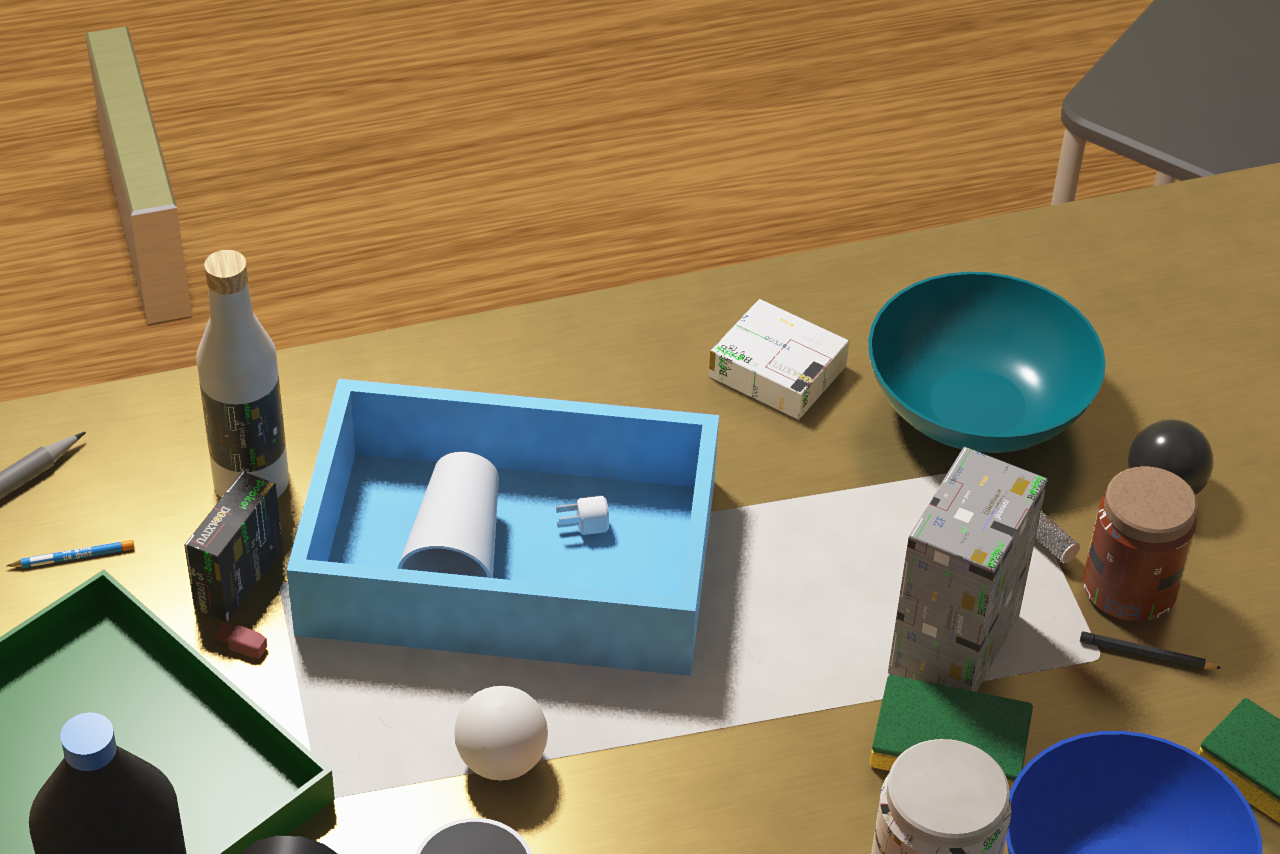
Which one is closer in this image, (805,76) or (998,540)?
(998,540)

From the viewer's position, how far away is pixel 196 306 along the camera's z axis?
352.0cm

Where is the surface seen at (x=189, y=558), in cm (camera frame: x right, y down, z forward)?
(-33.4, 9.7, 189.9)

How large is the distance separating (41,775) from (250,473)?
29.5 cm

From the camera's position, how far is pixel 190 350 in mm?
3459

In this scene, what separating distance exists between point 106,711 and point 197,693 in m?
0.07

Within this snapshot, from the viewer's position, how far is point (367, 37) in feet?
12.95

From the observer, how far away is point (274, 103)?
3830 mm

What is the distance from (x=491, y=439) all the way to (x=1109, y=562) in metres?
0.49

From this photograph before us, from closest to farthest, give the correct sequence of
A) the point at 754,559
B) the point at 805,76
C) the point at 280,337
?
the point at 754,559
the point at 280,337
the point at 805,76

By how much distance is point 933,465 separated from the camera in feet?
6.79

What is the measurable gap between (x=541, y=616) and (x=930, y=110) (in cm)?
213.6

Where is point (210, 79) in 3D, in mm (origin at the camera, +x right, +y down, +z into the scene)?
(-648, -524, 3866)

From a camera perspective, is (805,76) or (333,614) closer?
(333,614)

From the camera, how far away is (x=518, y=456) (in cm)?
203.6

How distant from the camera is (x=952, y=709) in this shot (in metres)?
1.86

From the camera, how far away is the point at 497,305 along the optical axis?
11.605 ft
